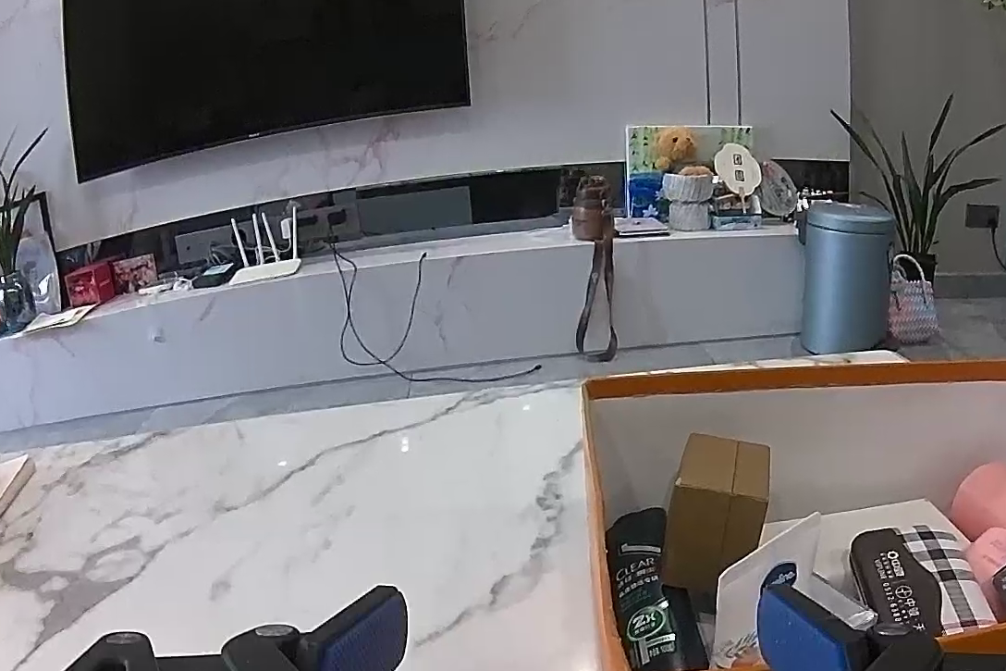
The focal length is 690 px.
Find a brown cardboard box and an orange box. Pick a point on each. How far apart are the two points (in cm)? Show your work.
Brown cardboard box: pixel (718, 497), depth ~ 30.0 cm
Orange box: pixel (893, 429), depth ~ 38.1 cm
Gap in the image plane ~ 12.8 cm
Depth gap = 38.1 - 30.0 = 8.1 cm
Straight-line distance = sqrt(gap in the image plane**2 + depth gap**2) = sqrt(12.8**2 + 8.1**2) = 15.1 cm
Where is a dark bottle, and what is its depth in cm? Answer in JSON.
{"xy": [657, 622], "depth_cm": 31.1}
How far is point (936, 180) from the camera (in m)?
1.828
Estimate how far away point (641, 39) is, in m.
1.719
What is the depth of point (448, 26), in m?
1.559
